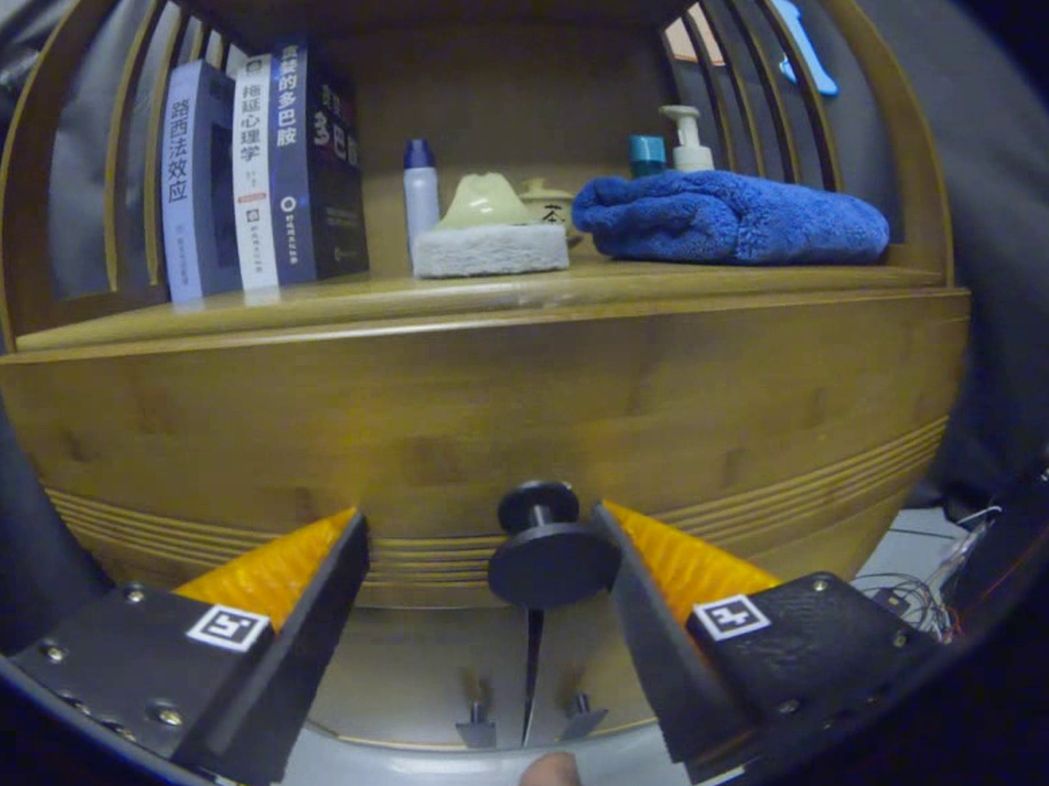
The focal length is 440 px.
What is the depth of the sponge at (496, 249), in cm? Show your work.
Real size ≈ 6.9 cm
Opposite edges: (415, 253), (567, 246)
Size in pixels = sqrt((567 - 415)^2 + (253 - 246)^2) = 152 px
Distance from the camera = focal length * real size / size in pixels = 440 * 6.9 / 152 = 20.0 cm
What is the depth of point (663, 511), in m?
0.14
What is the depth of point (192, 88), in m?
0.24
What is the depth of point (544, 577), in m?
0.11
